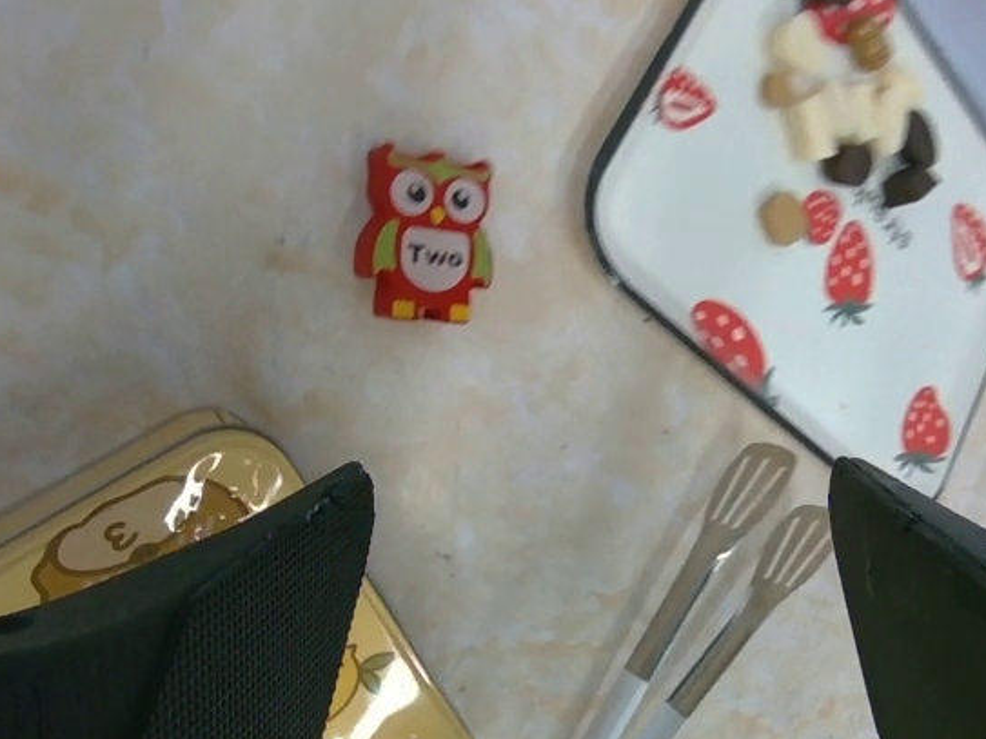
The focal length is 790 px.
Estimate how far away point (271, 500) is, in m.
0.247
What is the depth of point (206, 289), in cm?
29.3
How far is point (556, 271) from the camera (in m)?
0.377
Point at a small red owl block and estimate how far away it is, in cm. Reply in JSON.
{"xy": [425, 255], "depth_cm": 32.0}
